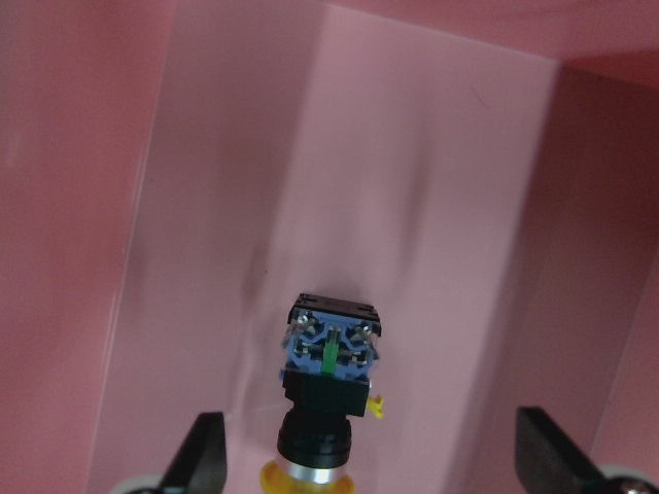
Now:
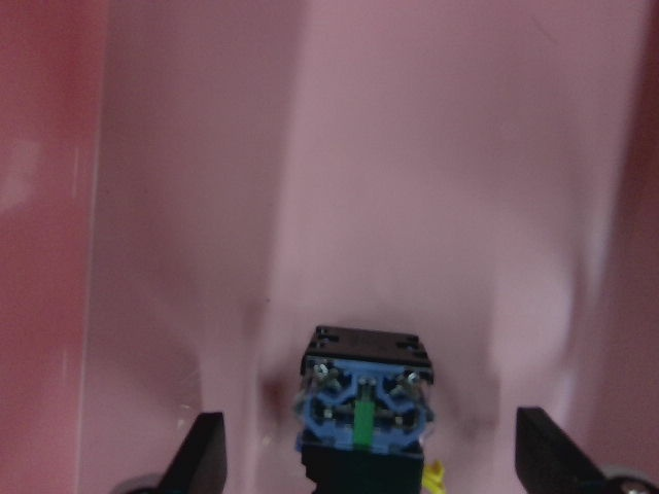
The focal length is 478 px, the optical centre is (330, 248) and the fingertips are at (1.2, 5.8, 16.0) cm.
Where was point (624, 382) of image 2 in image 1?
[518, 349]
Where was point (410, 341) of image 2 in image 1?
[367, 307]
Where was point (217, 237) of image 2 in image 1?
[232, 220]
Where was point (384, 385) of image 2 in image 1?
[346, 332]
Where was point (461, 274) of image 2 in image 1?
[408, 262]
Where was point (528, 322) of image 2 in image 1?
[453, 302]
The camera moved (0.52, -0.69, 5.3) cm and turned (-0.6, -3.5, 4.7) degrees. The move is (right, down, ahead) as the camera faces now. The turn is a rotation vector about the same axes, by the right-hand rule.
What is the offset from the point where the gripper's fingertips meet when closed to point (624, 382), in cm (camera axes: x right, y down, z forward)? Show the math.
In image 1: (518, 349)
Lens distortion: small
Corrected for the turn = (518, 349) rotated by (0.6, 3.5, -4.7) degrees = (560, 329)
Disparity in x = 560 - 624 = -64 px
Pixels from centre = 560 - 330 = 230 px
Depth = (focal length * move right - pixels from centre * move ahead) / disparity = (478 * 0.52 - 230 * 5.3) / (-64) = (248.56 - 1219) / (-64) = -970.44 / (-64) = 15.2 cm
Right of the camera = (x - centre x) * depth / focal length = (624 - 330) * 15.2 / 478 = 9.3 cm
Down from the camera = (y - centre y) * depth / focal length = (382 - 248) * 15.2 / 478 = 4.3 cm
From the fingertips = (right, down, depth) - fingertips = (9.3, 4.3, 15.2) - (1.2, 5.8, 16.0) = (8.1, -1.5, -0.8) cm
Would closing now pinch that exact spot? no
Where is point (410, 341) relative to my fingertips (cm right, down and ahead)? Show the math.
In image 1: (367, 307)
Lens distortion: small
Corrected for the turn = (367, 307) rotated by (0.6, 3.5, -4.7) degrees = (401, 298)
Disparity in y = 298 - 341 = -43 px
Pixels from centre = 298 - 248 = 50 px
Depth = (focal length * move down - pixels from centre * move ahead) / disparity = (478 * (-0.69) - 50 * 5.3) / (-43) = (-329.82 - 265) / (-43) = -594.82 / (-43) = 13.8 cm
Right of the camera = (x - centre x) * depth / focal length = (410 - 330) * 13.8 / 478 = 2.3 cm
Down from the camera = (y - centre y) * depth / focal length = (341 - 248) * 13.8 / 478 = 2.7 cm
From the fingertips = (right, down, depth) - fingertips = (2.3, 2.7, 13.8) - (1.2, 5.8, 16.0) = (1.1, -3.1, -2.2) cm
Would closing now pinch that exact spot? no
